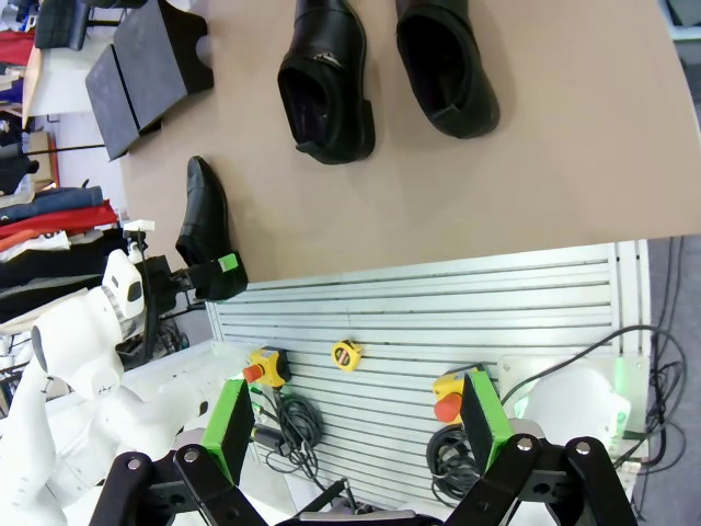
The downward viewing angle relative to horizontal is 51°.
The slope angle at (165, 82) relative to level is 14°.
